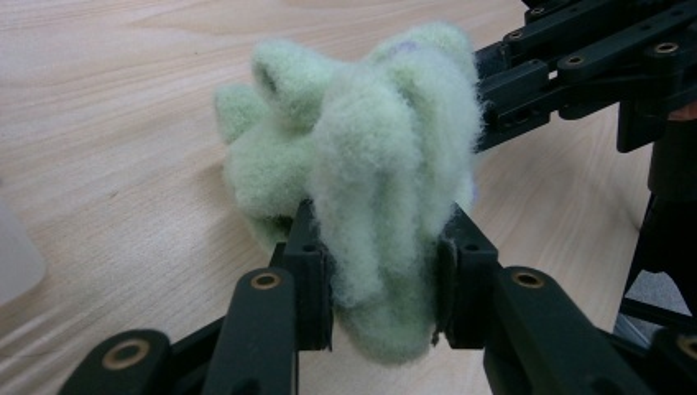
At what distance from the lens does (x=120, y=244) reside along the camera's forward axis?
11.4cm

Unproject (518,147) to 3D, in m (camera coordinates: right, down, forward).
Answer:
(0.111, -0.033, 0.233)

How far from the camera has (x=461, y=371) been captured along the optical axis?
14.1 centimetres

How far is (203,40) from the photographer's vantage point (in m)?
0.17

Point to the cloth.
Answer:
[370,165]

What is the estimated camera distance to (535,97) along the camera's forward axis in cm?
12.4

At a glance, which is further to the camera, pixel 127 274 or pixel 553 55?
pixel 553 55

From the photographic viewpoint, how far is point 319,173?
77mm

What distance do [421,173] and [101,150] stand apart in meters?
0.12

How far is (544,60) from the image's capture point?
0.15 m

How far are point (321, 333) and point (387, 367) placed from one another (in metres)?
0.07

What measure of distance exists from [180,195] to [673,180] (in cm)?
22.9

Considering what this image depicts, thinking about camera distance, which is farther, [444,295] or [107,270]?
[107,270]

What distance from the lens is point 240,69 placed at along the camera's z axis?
169 millimetres

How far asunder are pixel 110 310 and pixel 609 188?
0.30m

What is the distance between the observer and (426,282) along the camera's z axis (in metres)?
0.08

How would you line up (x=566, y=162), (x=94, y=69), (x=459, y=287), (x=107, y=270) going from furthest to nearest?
(x=566, y=162)
(x=94, y=69)
(x=107, y=270)
(x=459, y=287)

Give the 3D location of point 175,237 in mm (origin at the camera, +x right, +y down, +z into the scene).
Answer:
(-59, 14, 121)
